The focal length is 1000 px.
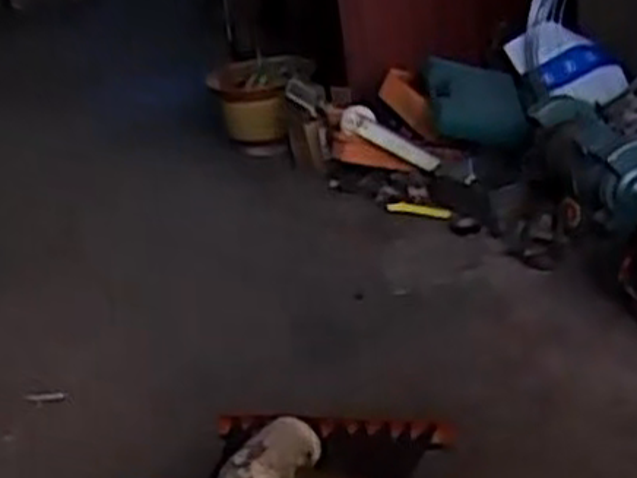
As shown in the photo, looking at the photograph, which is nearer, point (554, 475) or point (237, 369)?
point (554, 475)

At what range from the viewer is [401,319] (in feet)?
5.074

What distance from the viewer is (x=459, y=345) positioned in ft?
4.737

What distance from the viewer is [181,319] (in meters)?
1.533

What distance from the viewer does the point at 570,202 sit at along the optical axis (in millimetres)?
1604

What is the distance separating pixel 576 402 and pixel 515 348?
0.545 ft

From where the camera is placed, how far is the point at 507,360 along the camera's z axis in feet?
4.632

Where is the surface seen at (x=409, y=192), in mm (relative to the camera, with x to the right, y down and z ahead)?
(175, -90, 1924)

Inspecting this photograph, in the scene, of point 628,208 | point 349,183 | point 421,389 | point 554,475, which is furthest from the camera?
point 349,183

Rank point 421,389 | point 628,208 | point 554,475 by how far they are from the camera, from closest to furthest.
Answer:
1. point 554,475
2. point 421,389
3. point 628,208

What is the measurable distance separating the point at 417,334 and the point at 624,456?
15.69 inches

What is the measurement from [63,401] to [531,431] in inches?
29.67

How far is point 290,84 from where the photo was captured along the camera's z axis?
2.098m

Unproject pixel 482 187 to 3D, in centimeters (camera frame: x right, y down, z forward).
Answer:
(28.9, -9.0, 175.4)

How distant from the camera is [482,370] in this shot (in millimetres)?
1392

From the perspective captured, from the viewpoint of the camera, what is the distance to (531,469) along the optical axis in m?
1.158

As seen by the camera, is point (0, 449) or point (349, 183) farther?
point (349, 183)

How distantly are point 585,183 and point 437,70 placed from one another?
1.184 feet

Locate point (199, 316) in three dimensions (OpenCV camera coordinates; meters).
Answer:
(-0.178, 0.117, 1.529)

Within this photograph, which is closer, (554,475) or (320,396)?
(554,475)

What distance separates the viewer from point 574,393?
4.298 feet

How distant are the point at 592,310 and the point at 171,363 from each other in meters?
0.640

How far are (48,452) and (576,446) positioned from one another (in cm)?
79.9
